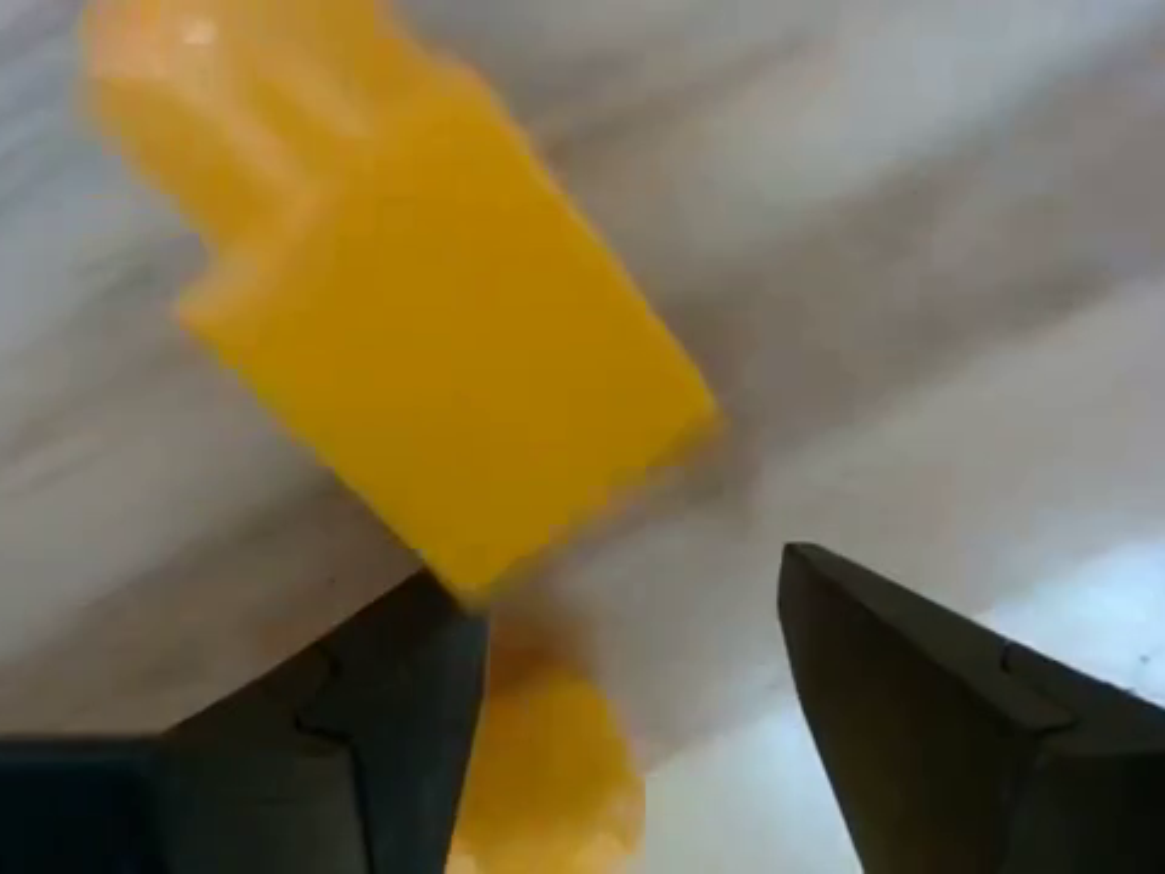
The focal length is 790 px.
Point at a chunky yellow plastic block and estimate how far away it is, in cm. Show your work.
Position in the image: (418, 307)
Opposite edges: (222, 355), (517, 134)
Span in the image = sqrt((517 - 222)^2 + (355 - 134)^2) = 369 px
Physical span ≈ 3.4 cm
Depth = focal length * physical span / span in the image = 790 * 3.4 / 369 = 7.3 cm
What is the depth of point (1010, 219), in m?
0.102
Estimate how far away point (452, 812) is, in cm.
8.7
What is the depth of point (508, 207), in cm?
7.3
